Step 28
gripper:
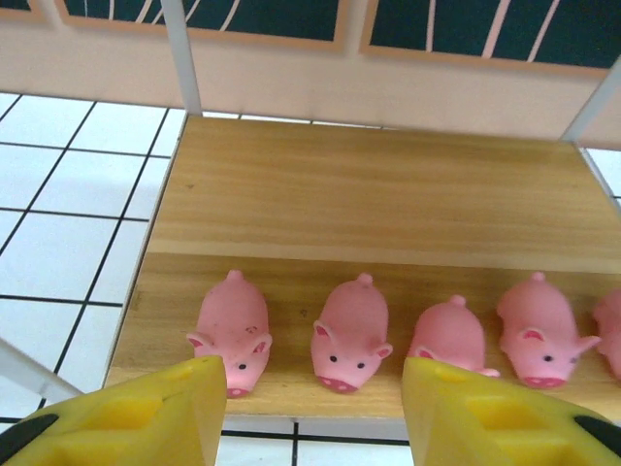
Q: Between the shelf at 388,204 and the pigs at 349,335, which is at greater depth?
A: The shelf, I'd say.
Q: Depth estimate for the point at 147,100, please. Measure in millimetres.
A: 524 mm from the camera.
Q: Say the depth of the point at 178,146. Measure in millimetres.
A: Looks like 251 mm.
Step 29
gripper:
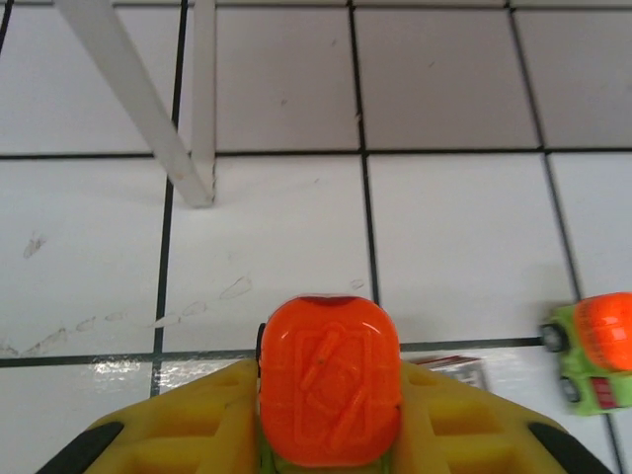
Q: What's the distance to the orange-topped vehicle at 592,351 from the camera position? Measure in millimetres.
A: I'd estimate 155 mm.
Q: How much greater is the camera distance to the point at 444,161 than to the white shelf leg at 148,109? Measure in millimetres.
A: Looks like 88 mm.
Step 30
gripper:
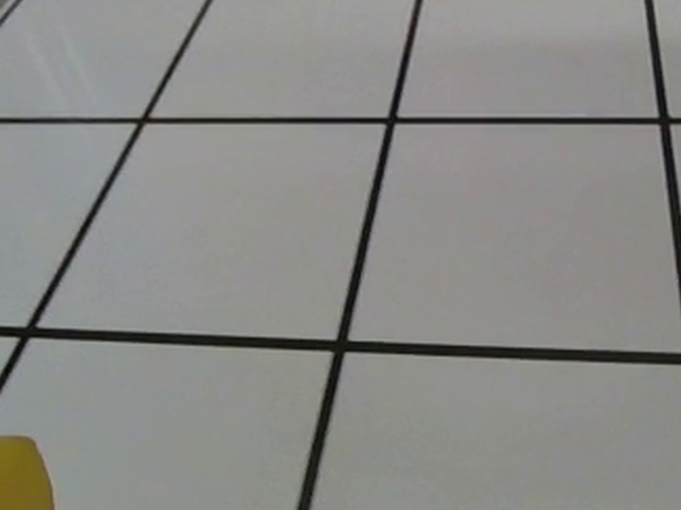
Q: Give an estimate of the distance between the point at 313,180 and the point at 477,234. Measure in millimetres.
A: 65 mm or so.
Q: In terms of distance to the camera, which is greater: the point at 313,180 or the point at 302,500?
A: The more distant is the point at 313,180.
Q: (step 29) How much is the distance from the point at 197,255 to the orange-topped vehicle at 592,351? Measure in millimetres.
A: ~175 mm
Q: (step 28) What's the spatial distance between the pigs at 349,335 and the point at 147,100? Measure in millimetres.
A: I get 493 mm.
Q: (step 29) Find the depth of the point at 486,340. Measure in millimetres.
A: It's 181 mm away.
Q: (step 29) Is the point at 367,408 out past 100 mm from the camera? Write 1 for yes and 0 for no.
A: 0
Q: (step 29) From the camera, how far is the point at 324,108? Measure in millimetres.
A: That's 214 mm.
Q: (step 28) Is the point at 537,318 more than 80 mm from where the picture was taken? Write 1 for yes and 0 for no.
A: 1
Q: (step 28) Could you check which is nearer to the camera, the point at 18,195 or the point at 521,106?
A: The point at 18,195 is closer.
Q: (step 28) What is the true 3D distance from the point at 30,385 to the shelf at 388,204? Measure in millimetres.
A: approx 191 mm
